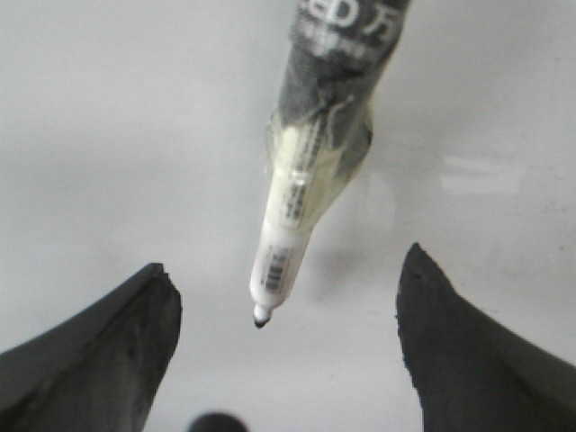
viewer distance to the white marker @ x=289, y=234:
12.2 cm
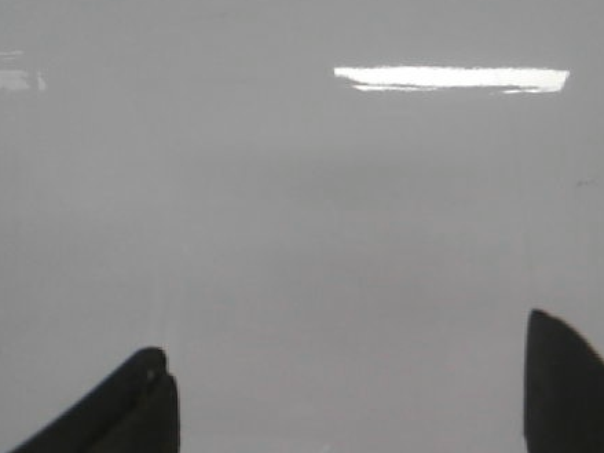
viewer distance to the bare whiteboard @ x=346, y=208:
36.8 cm
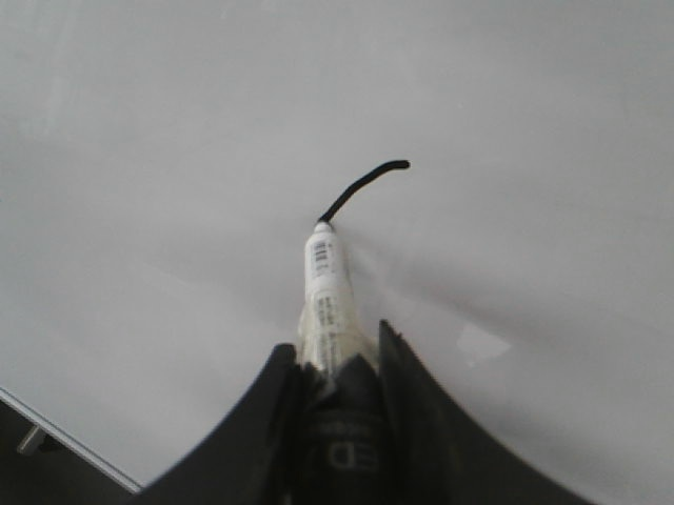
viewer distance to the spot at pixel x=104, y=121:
26.8 cm
